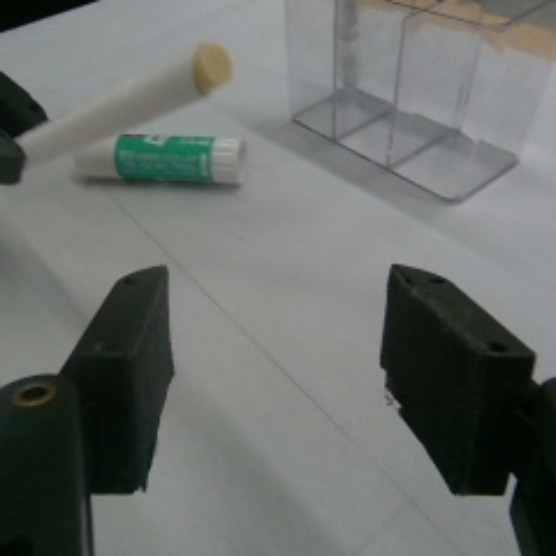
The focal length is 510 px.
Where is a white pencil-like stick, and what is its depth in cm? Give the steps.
Position in the image: (174, 86)
Edge pixels: (116, 89), (134, 124)
Span in pixels = √((134 - 116)² + (124 - 89)²) = 39 px
Physical span ≈ 1.1 cm
Distance = focal length × physical span / span in pixels = 510 × 1.1 / 39 = 14.4 cm
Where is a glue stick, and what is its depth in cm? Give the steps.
Position in the image: (130, 156)
Edge pixels: (159, 179), (160, 135)
Span in pixels = √((160 - 159)² + (179 - 135)²) = 44 px
Physical span ≈ 2.4 cm
Distance = focal length × physical span / span in pixels = 510 × 2.4 / 44 = 27.8 cm
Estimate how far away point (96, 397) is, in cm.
7.3
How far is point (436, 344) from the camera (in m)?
0.08
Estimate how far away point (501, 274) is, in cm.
21.5
